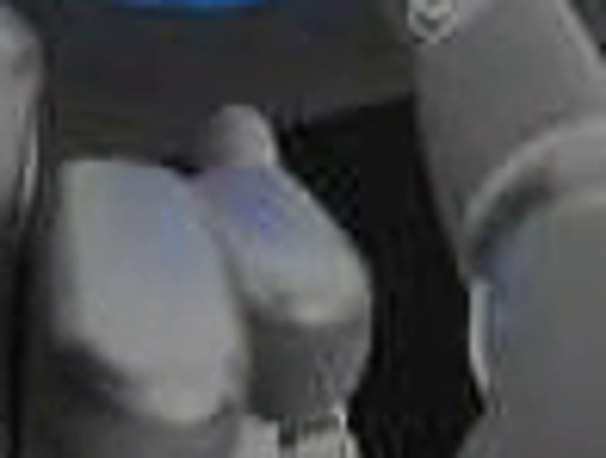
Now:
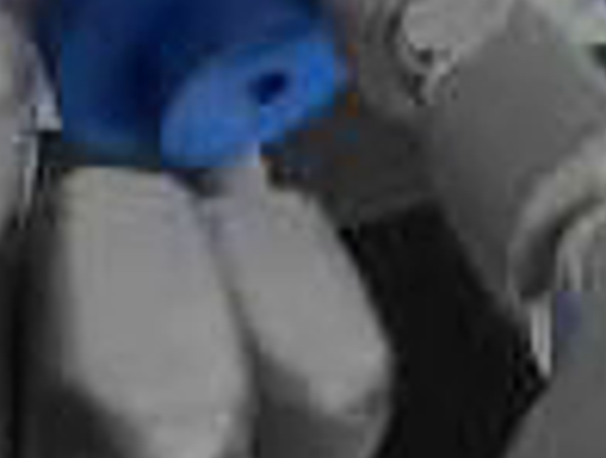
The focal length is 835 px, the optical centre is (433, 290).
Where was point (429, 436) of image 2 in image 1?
[420, 343]
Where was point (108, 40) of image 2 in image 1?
out of view
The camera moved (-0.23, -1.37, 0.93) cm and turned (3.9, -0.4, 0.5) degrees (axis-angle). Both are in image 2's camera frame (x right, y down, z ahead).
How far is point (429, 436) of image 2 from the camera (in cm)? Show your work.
In image 1: (420, 343)
Lens distortion: too large to triangulate
Depth by eye ≈ 69.2 cm
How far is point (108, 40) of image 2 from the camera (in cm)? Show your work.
In image 1: out of view, so can't triangulate
Depth by eye ≈ 11.1 cm
